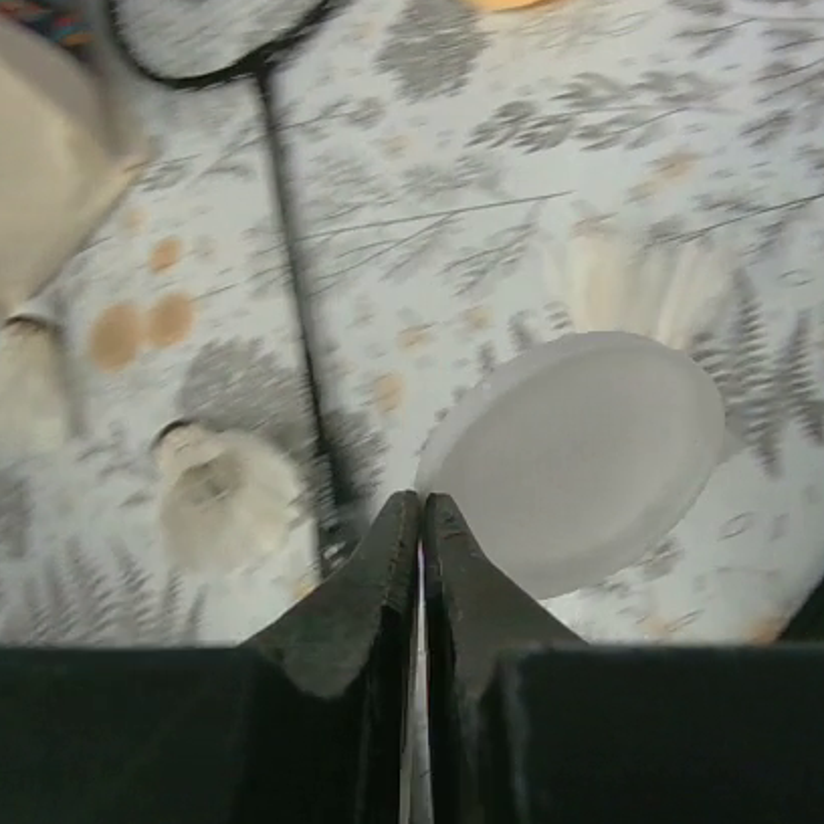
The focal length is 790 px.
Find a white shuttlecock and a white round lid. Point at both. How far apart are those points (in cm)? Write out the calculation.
White shuttlecock: at (231, 491), depth ≈ 37.8 cm
White round lid: at (576, 455), depth ≈ 15.8 cm
Gap across the image ≈ 12.6 cm
Depth gap = 37.8 - 15.8 = 22.0 cm
Straight-line distance = √(gap across the image² + depth gap²) = √(12.6² + 22.0²) = 25.4 cm
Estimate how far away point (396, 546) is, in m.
0.113
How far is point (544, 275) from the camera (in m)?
0.329
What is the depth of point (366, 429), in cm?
35.3
